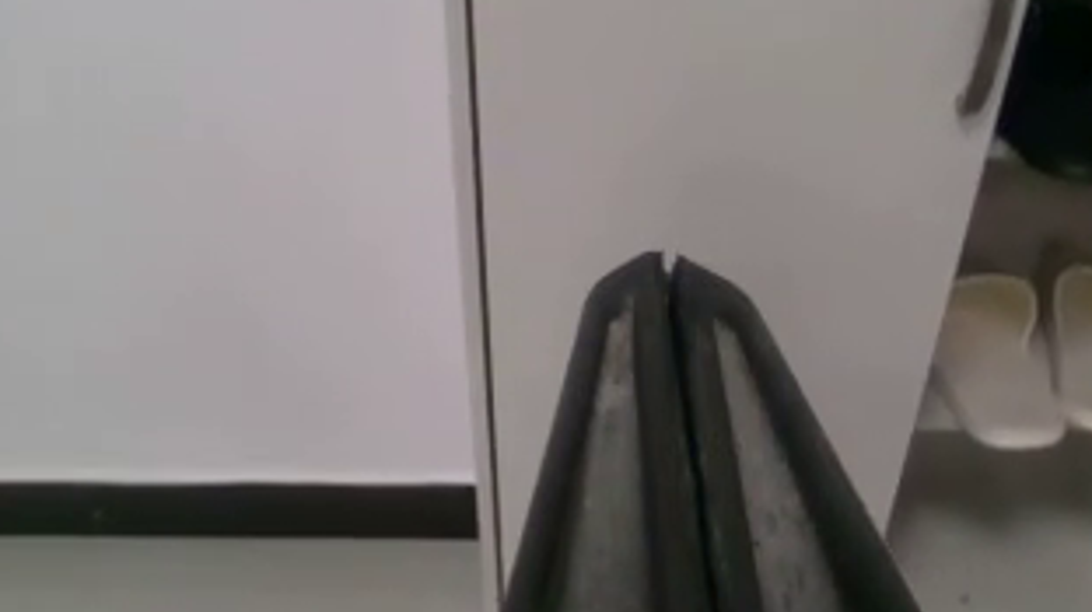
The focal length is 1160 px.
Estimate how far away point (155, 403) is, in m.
1.072
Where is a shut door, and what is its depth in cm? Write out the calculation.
Pixel: (736, 89)
Endpoints: (470, 188), (978, 188)
Span in the image = 978 - 470 = 508 px
True span ≈ 26.0 cm
Depth = focal length · true span / span in the image = 1160 · 26.0 / 508 = 59.4 cm
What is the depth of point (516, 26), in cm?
52.6
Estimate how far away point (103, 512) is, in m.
1.145
